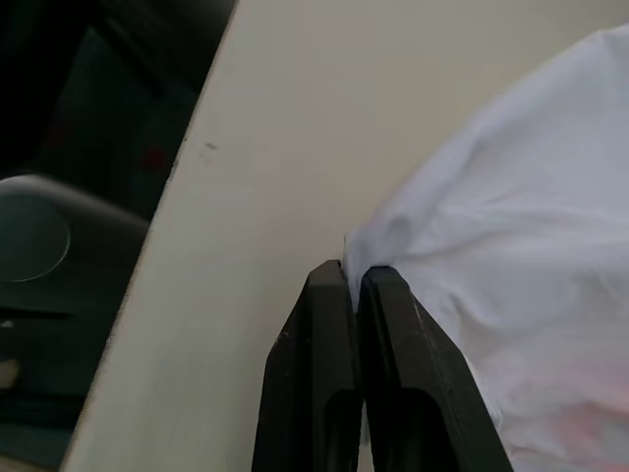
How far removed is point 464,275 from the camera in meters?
0.099

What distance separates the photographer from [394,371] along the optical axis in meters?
0.061

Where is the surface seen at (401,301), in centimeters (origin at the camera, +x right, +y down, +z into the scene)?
(1.7, 1.2, 7.3)

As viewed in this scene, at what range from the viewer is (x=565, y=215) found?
4.09 inches

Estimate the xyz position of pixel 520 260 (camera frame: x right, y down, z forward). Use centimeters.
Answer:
(5.4, 0.6, 9.9)

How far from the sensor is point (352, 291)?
0.083 m

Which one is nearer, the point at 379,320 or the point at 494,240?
the point at 379,320

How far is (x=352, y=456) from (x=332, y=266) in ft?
0.118

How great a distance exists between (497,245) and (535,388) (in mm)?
38

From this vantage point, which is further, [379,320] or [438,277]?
[438,277]

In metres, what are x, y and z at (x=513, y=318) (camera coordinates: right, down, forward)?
(0.053, 0.021, 0.099)

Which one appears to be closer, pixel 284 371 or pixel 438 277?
pixel 284 371

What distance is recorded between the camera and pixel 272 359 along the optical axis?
0.067m

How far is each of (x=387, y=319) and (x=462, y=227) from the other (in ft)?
0.136

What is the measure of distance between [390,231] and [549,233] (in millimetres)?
48

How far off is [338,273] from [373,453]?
0.112ft

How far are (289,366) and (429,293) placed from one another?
47 millimetres

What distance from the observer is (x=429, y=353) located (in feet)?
0.208

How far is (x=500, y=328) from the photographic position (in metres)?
0.099

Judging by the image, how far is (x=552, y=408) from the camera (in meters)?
0.098

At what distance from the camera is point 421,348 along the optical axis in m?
0.064
